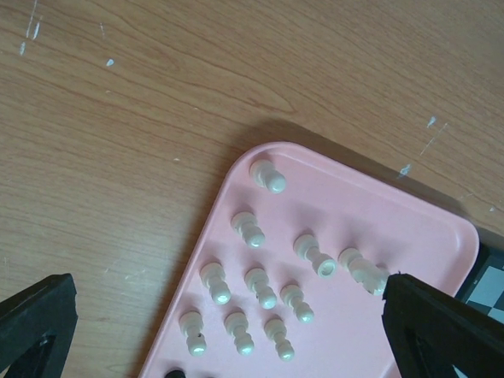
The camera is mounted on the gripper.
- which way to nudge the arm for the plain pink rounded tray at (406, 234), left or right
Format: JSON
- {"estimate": "right"}
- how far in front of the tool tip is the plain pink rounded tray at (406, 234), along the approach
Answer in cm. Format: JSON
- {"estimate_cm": 13.8}
